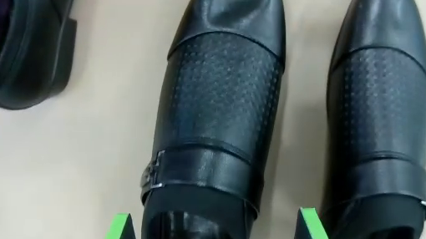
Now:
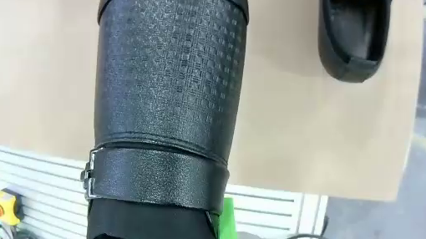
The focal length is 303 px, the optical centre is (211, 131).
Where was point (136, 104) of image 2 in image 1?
moved
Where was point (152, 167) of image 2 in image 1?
moved
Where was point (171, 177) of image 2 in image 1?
moved
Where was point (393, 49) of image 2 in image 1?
out of view
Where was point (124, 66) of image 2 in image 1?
moved
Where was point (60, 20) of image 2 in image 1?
out of view
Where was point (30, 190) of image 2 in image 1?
out of view
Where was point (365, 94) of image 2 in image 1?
out of view
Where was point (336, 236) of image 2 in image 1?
out of view
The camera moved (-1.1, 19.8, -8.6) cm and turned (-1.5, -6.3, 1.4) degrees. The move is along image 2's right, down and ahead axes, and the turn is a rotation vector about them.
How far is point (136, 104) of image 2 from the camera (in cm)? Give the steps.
In image 1: it moved, so can't triangulate
Depth ≈ 11.0 cm
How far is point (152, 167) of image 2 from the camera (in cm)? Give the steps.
In image 1: it moved, so can't triangulate
Depth ≈ 10.5 cm
